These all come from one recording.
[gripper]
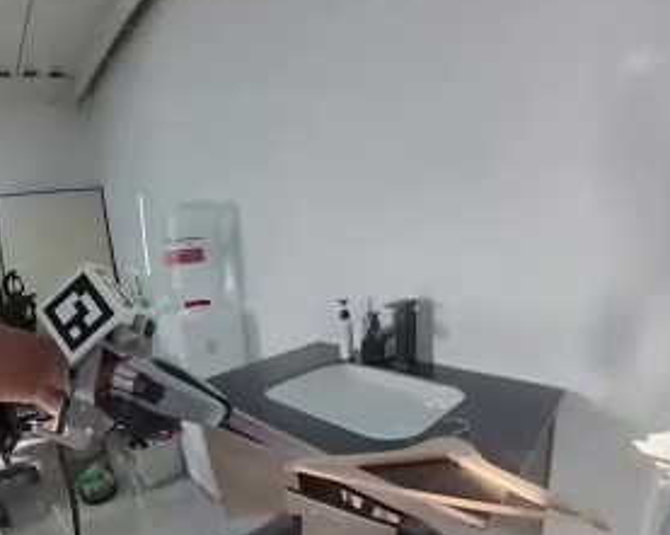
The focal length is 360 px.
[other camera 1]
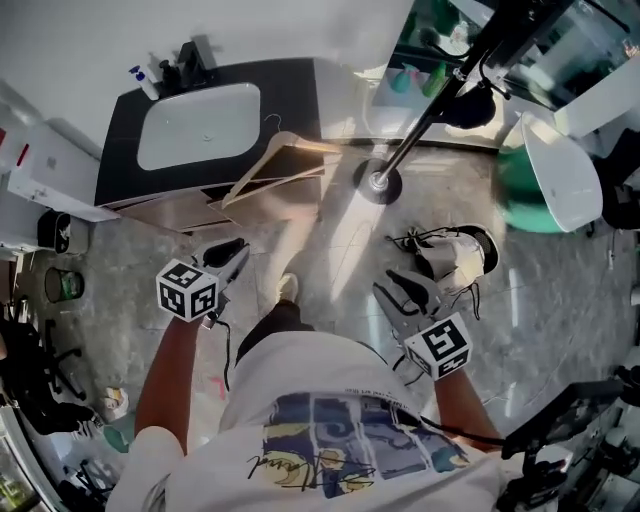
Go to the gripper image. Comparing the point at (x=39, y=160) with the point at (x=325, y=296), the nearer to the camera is the point at (x=325, y=296).
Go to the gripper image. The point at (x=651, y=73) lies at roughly 21.3 inches from the camera.
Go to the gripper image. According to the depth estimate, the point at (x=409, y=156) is 36.7 inches from the camera.
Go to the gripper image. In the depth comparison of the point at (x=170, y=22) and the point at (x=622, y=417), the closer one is the point at (x=622, y=417).
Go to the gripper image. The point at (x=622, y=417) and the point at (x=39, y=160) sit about 165.8 inches from each other.
